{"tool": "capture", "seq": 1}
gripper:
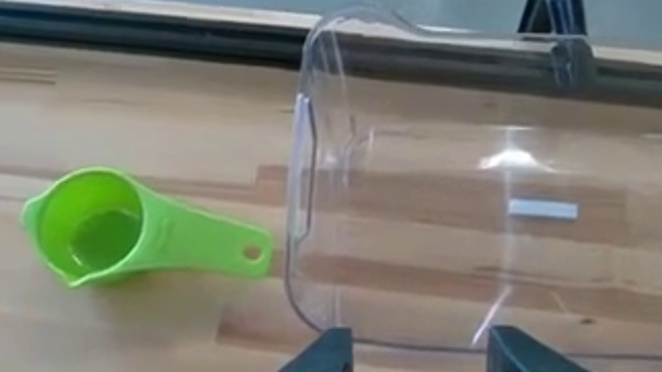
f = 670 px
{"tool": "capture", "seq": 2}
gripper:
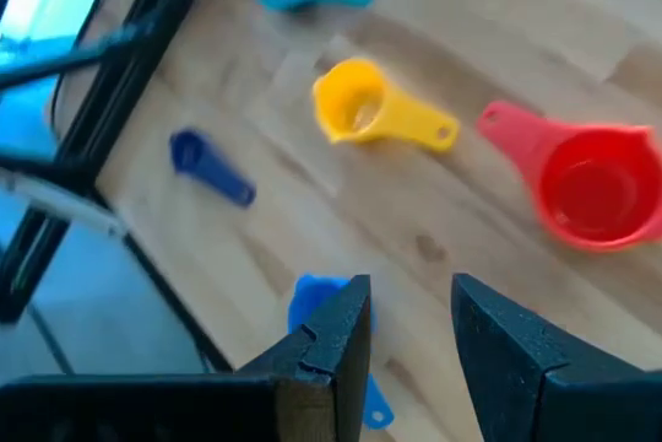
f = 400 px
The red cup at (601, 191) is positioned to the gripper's right.
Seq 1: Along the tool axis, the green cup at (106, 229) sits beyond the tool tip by 0.28 metres.
